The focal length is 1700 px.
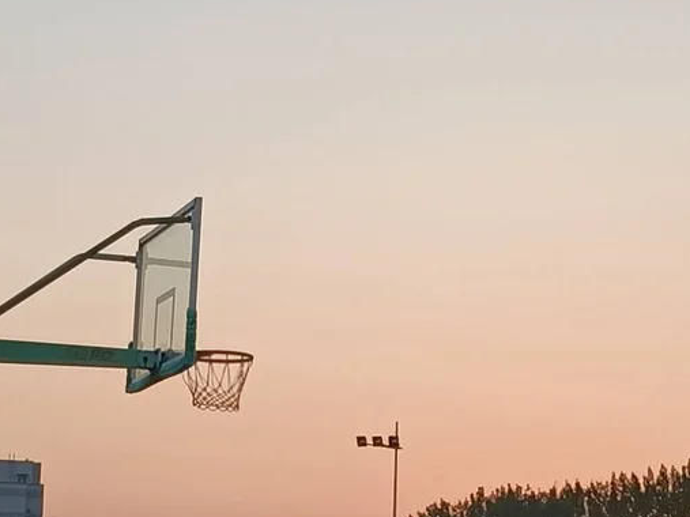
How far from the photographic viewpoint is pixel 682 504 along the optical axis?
233ft

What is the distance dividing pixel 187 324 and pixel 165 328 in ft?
2.28

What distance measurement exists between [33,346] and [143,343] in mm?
1371

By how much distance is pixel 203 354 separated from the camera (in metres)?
22.3

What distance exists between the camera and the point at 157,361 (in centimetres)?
2106

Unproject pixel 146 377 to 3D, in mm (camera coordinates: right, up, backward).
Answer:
(-2494, -1495, -21310)

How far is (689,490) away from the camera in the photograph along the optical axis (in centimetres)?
7091

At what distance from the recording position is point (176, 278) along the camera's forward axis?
68.7ft

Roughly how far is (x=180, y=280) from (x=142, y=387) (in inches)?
62.1

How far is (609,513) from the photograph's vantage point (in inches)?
3063

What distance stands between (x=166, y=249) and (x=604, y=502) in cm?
5990

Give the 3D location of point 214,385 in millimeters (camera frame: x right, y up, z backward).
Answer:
(-1757, -1711, -22823)

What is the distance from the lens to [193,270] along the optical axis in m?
20.5

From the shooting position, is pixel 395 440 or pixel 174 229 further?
pixel 395 440

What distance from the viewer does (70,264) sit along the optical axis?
71.0 feet

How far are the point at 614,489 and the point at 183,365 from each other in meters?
59.8

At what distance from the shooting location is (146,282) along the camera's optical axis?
21588 mm

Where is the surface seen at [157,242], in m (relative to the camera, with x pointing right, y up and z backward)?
(-2.39, 0.20, -21.59)

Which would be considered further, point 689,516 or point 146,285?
point 689,516

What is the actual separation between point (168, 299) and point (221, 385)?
235cm

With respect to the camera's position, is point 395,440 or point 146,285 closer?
point 146,285
